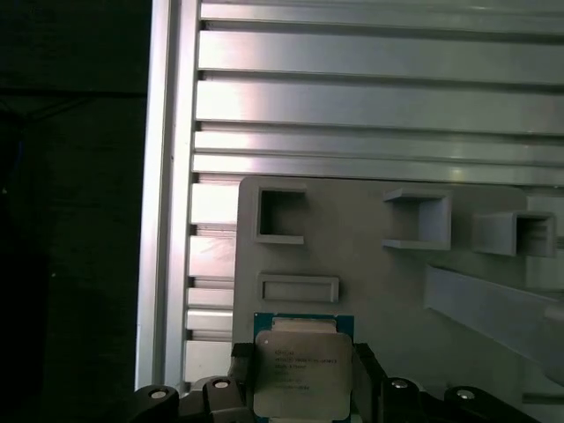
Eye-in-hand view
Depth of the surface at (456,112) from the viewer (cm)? 26.8cm
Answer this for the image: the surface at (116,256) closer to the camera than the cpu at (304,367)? nope
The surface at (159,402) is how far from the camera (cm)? 9.7cm
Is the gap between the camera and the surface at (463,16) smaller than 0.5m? yep
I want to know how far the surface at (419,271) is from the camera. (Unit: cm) 25.9cm
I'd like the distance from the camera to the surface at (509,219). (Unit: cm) 22.3cm
